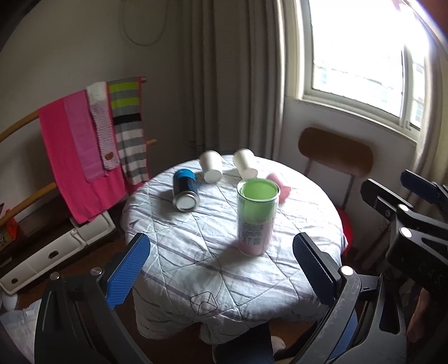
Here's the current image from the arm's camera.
How much jaw opening does the blue can require?
[A] 99 mm [B] 57 mm
B
Please determine how far apart the blue can near (185, 190) and the round desk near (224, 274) are.
[A] 932 mm [B] 2011 mm [C] 200 mm [D] 432 mm
C
Which object has the greater depth, the blue can or the round desk?
[A] the blue can [B] the round desk
A
